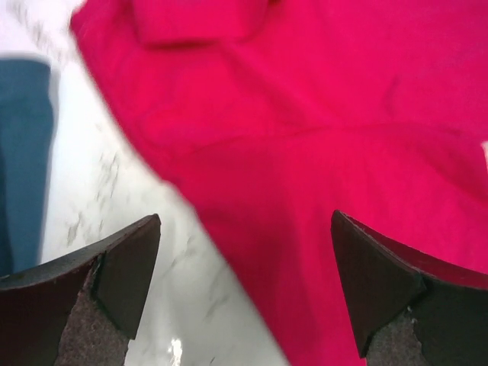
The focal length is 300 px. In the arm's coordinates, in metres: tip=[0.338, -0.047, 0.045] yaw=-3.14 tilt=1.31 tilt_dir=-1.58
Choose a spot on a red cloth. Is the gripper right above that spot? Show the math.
Red cloth: pixel (349, 108)
Going straight down, the gripper lands at: (242, 237)
Gap right in the picture ≈ 0.078 m
Gap up in the picture ≈ 0.096 m
Picture right, in the arm's axes = (cos(yaw), sin(yaw)) = (cos(-3.14), sin(-3.14)) = (-1.000, -0.002)
Picture up, in the arm's axes = (-sin(yaw), cos(yaw)) = (0.002, -1.000)
Move = gap right · picture right + gap up · picture up = 0.078 · (-1.000, -0.002) + 0.096 · (0.002, -1.000) = (-0.078, -0.096) m
Goal = tip + move = (0.338, -0.047) + (-0.078, -0.096) = (0.260, -0.143) m
Length of the move = √((-0.078)² + (-0.096)²) = 0.124 m
Lined up (within 0.02 m)? 0.124 ≥ 0.02, so no
